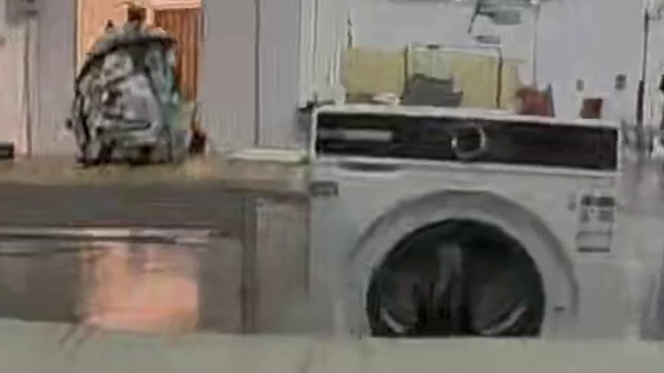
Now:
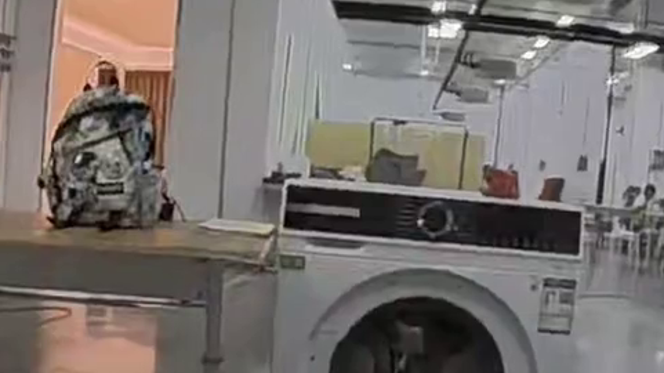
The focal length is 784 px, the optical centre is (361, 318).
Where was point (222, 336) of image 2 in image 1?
[259, 266]
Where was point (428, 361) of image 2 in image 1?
[469, 281]
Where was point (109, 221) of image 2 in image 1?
[139, 157]
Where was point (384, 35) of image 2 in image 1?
out of view
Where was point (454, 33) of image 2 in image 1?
out of view
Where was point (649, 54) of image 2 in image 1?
out of view
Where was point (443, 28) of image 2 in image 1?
out of view
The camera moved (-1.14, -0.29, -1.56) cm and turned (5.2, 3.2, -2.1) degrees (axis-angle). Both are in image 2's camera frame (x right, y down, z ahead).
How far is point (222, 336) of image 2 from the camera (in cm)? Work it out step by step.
In image 1: (259, 266)
Lens distortion: small
Without the rotation = (259, 266) rotated by (-5.2, -3.2, 2.1) degrees = (215, 333)
Shift in x = 215 - 222 = -7 px, too small to triangulate
Depth: about 157.7 cm
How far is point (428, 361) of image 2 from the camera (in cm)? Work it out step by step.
In image 1: (469, 281)
Lens distortion: small
Without the rotation = (469, 281) rotated by (-5.2, -3.2, 2.1) degrees = (425, 355)
Shift in y = 355 - 361 = -6 px, too small to triangulate
Depth: about 163.8 cm
